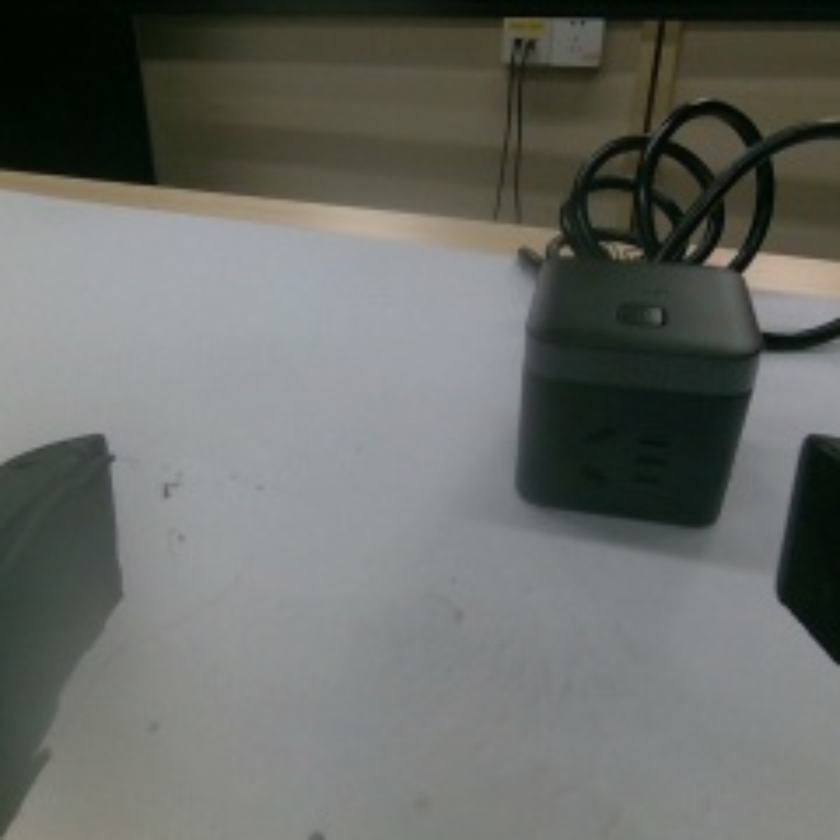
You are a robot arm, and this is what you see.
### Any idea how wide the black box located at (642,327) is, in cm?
5.5 centimeters

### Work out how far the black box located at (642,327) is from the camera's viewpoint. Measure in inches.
The depth is 7.8 inches.

